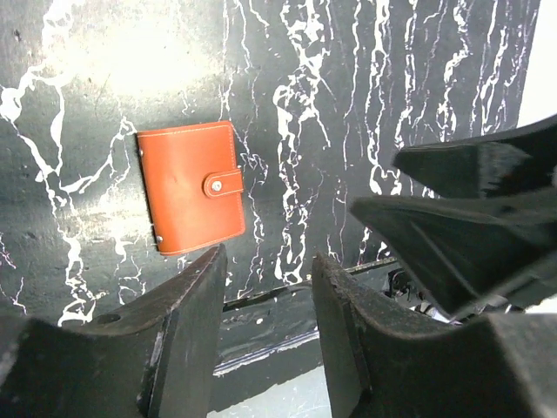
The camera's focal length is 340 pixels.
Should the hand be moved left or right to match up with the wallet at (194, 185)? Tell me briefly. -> Left, that's it.
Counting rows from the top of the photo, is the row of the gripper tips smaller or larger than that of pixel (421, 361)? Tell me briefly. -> The row number is smaller for the gripper tips.
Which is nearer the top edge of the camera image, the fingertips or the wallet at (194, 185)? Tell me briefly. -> The wallet at (194, 185) is nearer the top of the camera image than the fingertips.
